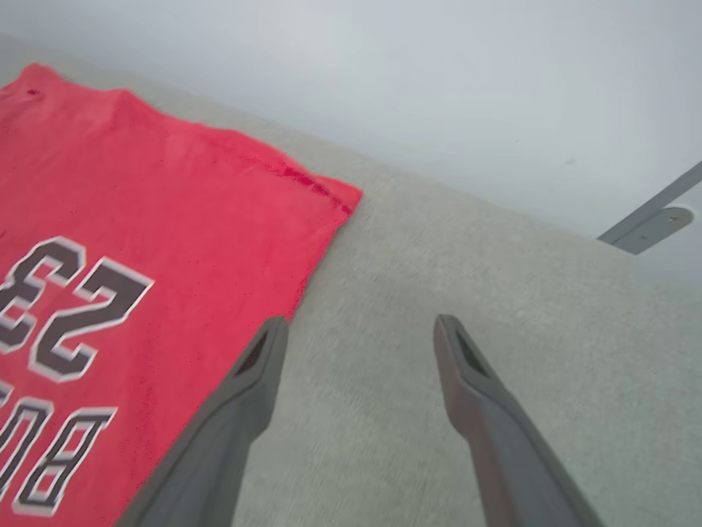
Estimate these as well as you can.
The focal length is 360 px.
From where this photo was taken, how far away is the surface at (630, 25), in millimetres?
262
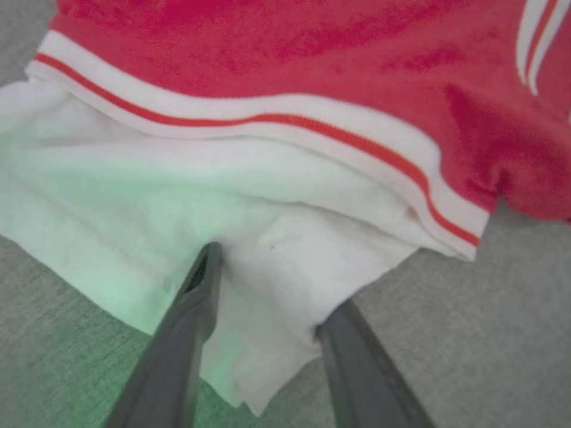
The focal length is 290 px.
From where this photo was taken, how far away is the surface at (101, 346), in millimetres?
100
